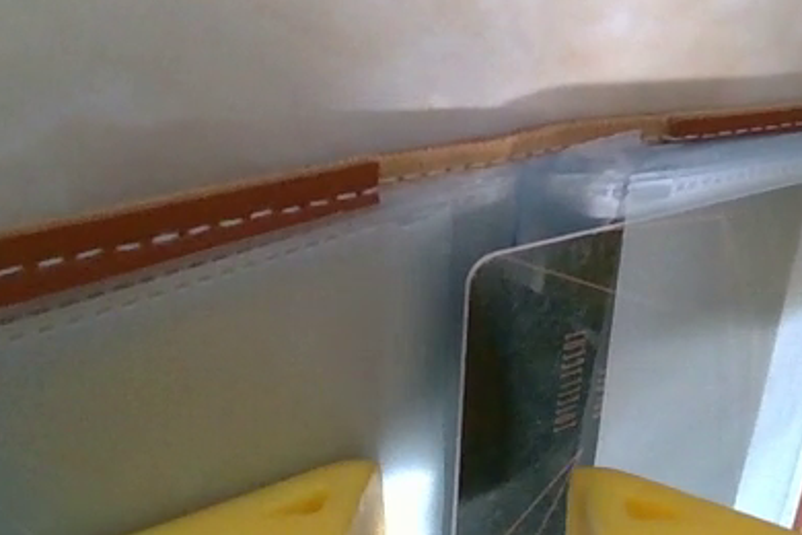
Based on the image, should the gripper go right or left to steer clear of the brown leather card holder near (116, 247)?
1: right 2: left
1

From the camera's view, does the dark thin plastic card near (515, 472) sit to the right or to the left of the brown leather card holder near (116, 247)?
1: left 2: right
2

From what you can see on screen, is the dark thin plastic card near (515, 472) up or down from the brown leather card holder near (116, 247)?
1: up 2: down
2

